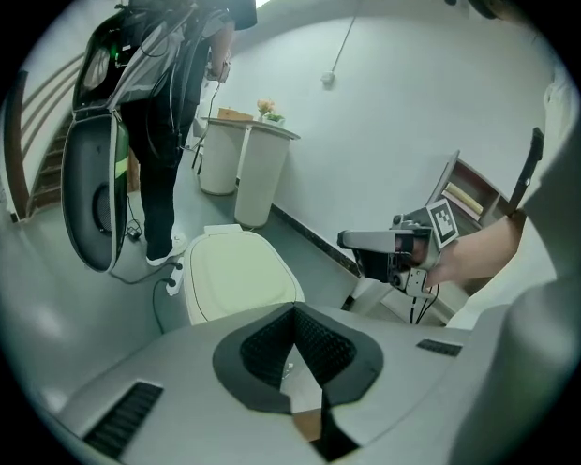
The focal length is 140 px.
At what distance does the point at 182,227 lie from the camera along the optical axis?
91.1 cm

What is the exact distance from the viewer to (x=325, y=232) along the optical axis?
46.13 inches

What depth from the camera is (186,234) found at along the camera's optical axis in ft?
2.84

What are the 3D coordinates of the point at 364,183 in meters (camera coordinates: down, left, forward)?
(-0.342, -0.510, 0.886)

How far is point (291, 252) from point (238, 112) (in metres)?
1.32

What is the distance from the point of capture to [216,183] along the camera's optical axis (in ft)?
4.54

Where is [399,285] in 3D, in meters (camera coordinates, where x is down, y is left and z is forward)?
(0.083, -0.169, 0.180)

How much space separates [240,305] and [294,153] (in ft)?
4.26

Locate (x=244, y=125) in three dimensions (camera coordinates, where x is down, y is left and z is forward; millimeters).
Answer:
(-781, 341, 859)

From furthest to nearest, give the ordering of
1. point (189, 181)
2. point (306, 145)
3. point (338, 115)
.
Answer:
point (189, 181) → point (306, 145) → point (338, 115)

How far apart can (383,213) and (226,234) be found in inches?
37.07

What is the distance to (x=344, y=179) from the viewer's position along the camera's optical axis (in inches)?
38.19

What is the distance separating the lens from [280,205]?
143.7 centimetres

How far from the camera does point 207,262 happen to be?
266mm

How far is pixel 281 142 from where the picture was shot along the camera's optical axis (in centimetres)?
85.4

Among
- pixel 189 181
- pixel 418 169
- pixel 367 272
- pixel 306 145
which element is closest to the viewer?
pixel 367 272

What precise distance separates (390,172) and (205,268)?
1.05m

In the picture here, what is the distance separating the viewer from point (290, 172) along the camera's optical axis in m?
1.26

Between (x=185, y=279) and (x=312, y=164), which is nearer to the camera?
(x=185, y=279)

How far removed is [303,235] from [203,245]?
1048 mm

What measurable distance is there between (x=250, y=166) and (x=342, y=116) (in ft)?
2.56

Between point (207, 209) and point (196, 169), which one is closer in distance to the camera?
point (207, 209)
